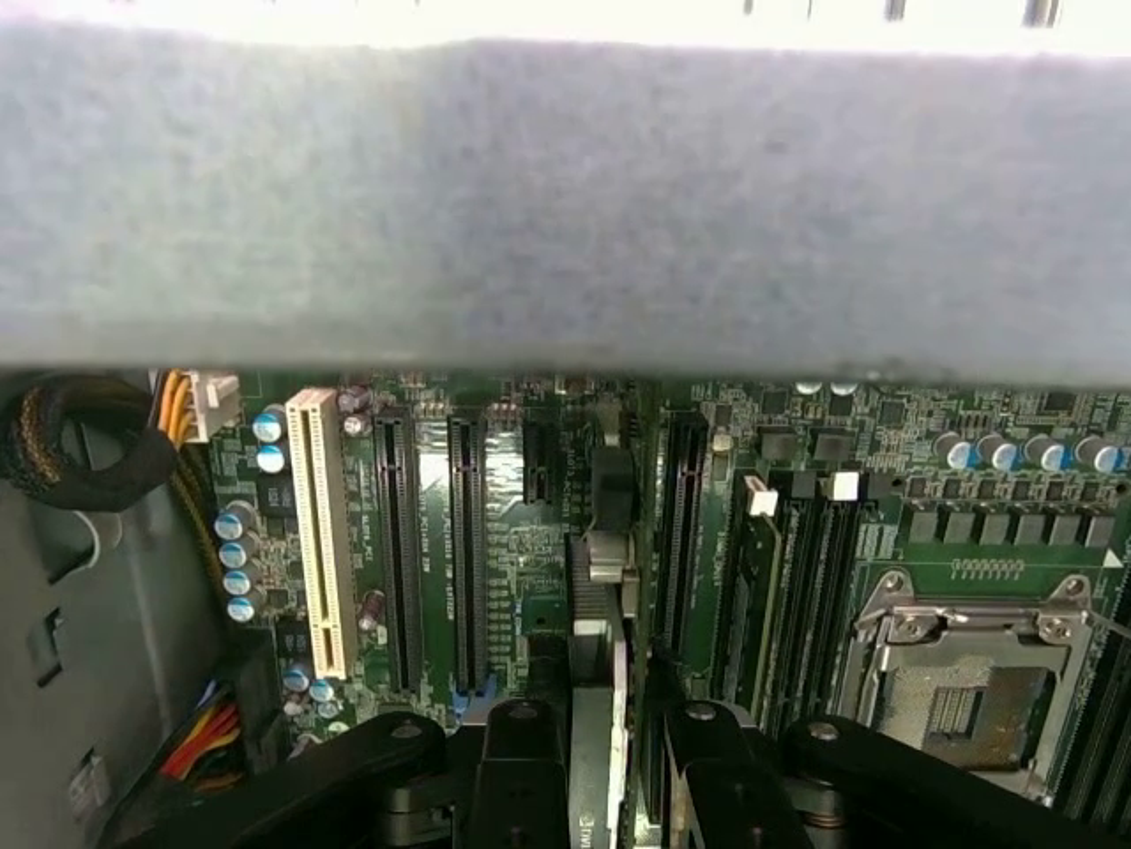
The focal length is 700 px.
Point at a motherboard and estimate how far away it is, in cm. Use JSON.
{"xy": [896, 558], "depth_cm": 20.8}
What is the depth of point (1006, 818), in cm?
7.8
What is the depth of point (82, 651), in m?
0.159
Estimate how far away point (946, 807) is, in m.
0.081
